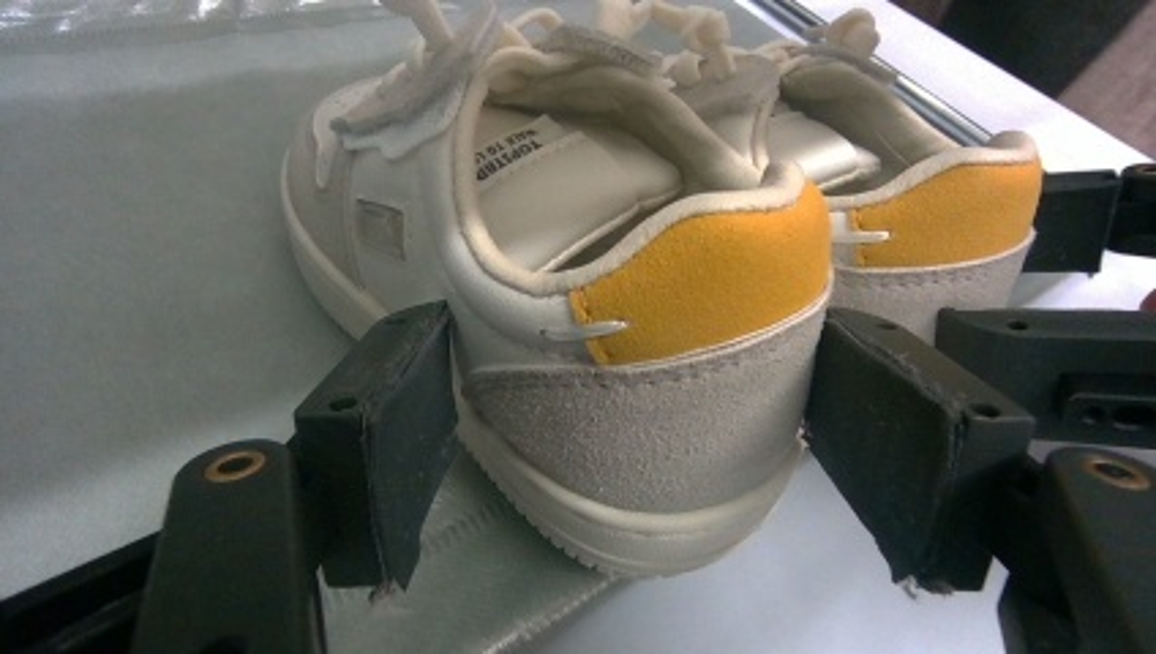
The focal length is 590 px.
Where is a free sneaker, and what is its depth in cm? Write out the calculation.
Position in the image: (511, 183)
Opposite edges: (458, 378), (707, 129)
Size in the image = √((707 - 458)² + (378 - 129)²) = 352 px
Actual size ≈ 5.6 cm
Distance from the camera = focal length · actual size / size in the image = 590 · 5.6 / 352 = 9.4 cm
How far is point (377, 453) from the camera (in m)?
0.069
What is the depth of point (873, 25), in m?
0.128
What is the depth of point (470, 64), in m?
0.092
